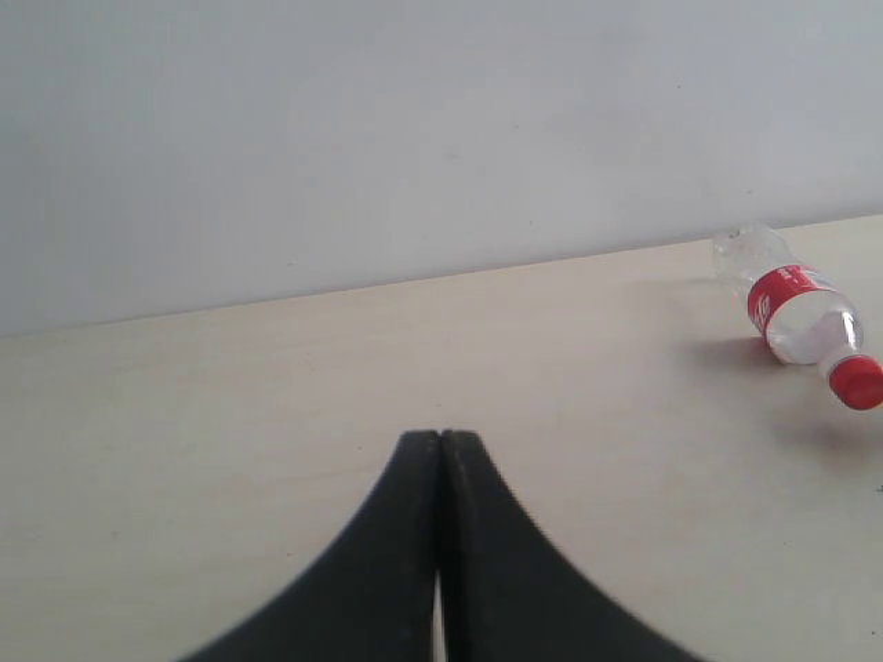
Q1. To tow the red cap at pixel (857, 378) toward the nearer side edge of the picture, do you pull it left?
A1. No.

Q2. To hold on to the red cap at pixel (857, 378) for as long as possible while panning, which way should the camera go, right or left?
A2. Right.

